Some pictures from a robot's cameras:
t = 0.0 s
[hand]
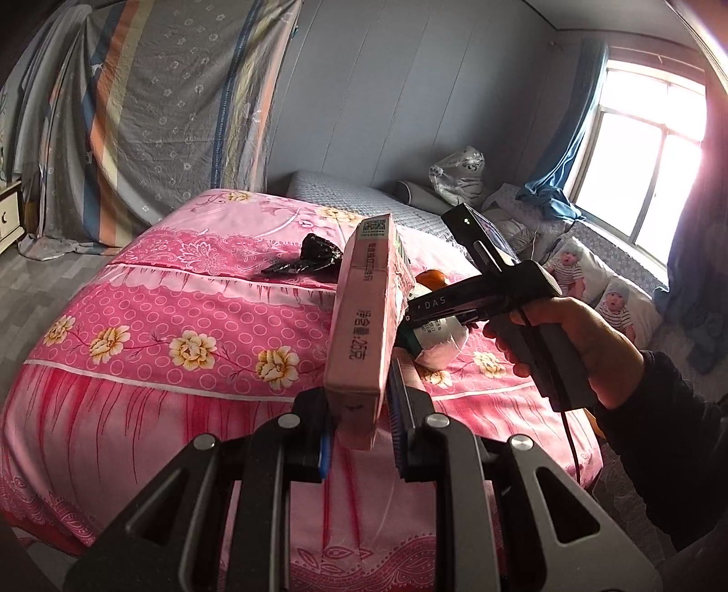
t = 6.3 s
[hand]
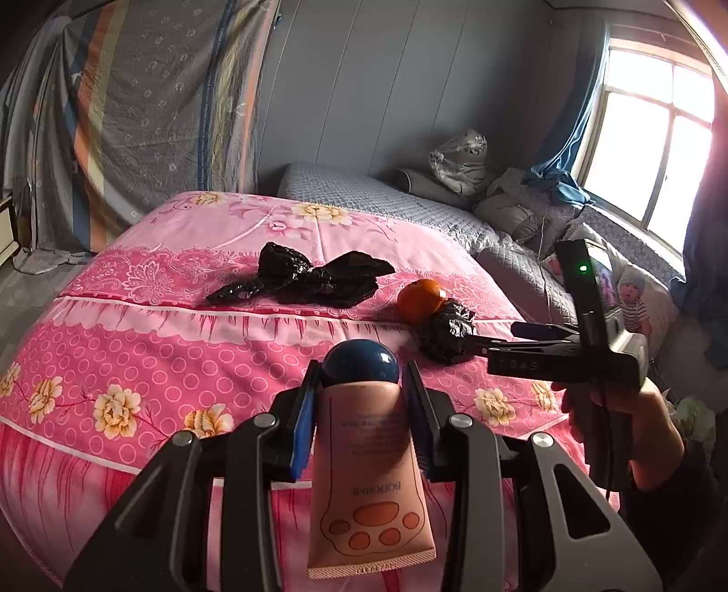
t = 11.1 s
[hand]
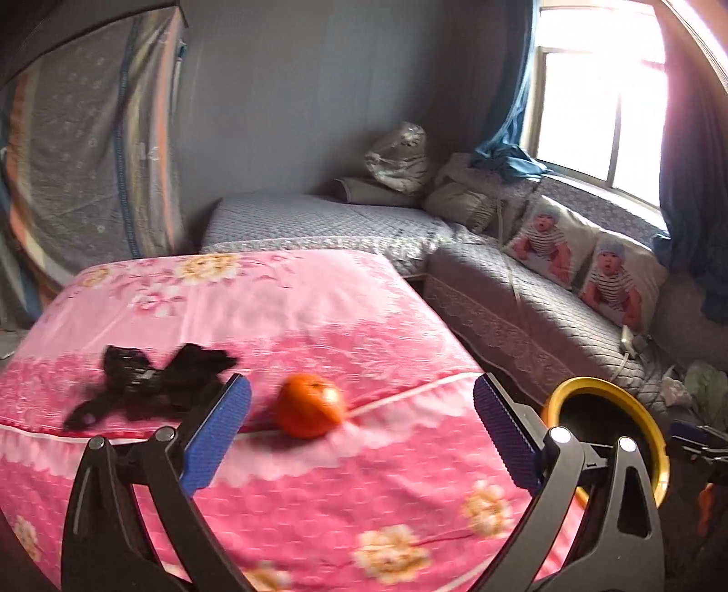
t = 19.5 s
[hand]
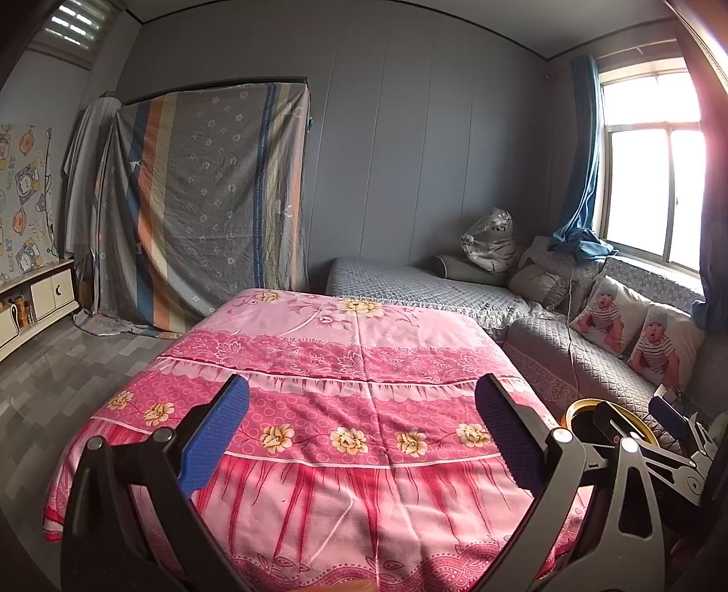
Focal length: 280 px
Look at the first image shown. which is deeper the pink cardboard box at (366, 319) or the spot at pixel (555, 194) the spot at pixel (555, 194)
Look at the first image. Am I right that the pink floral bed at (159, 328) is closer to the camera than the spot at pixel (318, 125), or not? yes
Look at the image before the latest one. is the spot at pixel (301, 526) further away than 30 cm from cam no
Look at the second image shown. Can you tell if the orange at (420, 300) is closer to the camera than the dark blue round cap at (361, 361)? no
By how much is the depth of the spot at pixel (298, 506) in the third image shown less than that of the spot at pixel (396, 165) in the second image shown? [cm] 177.6 cm
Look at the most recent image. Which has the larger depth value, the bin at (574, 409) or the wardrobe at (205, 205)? the wardrobe
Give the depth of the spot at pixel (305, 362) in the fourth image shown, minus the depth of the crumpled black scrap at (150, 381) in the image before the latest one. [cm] 28.8 cm
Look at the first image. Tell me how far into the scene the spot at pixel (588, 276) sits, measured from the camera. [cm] about 114.2 cm
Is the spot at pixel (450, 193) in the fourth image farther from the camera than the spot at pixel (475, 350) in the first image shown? yes
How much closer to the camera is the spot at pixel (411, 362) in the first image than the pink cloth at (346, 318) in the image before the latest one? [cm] 9.4 cm
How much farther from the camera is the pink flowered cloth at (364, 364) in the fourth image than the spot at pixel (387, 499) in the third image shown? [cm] 33.7 cm
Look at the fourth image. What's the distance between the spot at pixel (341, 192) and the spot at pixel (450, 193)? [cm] about 87.7 cm
